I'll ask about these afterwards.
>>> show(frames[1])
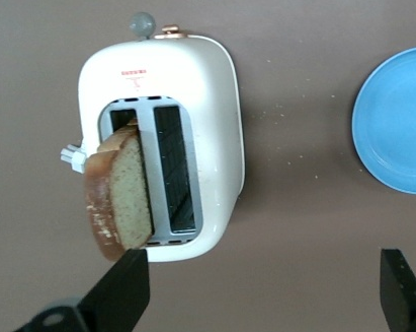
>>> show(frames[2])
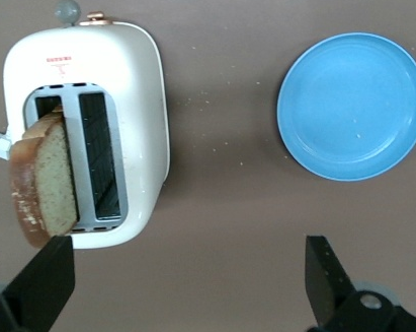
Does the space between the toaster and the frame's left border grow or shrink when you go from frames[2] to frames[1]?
Grow
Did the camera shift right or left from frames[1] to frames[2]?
Right
